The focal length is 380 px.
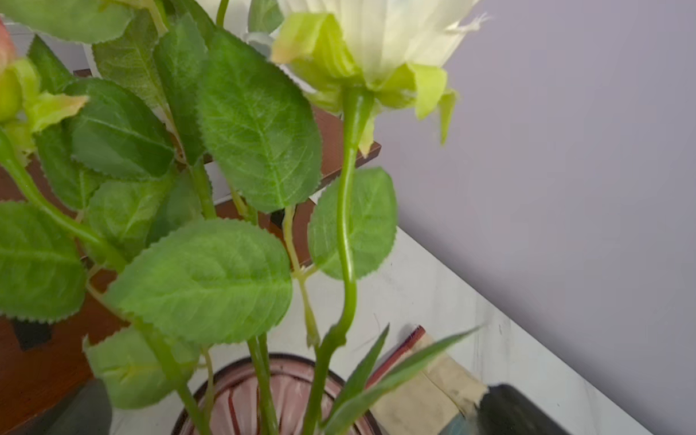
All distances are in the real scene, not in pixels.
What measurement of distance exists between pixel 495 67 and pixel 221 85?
1.551 ft

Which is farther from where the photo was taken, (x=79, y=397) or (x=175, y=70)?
(x=175, y=70)

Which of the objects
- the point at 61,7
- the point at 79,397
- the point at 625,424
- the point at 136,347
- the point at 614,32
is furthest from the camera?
the point at 625,424

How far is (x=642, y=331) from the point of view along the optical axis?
1.657 ft

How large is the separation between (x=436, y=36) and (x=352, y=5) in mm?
22

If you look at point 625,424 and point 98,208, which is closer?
point 98,208

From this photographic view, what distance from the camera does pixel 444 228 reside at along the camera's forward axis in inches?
25.28

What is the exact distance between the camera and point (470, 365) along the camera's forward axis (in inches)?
20.01

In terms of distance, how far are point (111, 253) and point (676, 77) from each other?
1.635 feet

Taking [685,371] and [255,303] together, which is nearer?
[255,303]

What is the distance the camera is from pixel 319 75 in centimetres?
10.2

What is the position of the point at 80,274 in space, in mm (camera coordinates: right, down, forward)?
(-89, 18, 120)

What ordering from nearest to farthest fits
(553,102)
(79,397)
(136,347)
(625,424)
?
(79,397) → (136,347) → (553,102) → (625,424)

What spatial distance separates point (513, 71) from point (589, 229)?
0.199 metres

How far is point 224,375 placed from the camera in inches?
7.23

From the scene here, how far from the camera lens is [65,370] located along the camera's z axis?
34.2 cm

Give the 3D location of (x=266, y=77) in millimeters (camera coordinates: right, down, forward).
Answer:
(-25, -40, 114)

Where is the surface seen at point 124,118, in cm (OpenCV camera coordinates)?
(-7.9, -3.3, 12.5)

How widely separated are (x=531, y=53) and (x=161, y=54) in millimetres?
465

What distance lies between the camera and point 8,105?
0.311 feet

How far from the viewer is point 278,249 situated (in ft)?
0.418

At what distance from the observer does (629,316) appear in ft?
1.666

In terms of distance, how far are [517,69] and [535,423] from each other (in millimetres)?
479
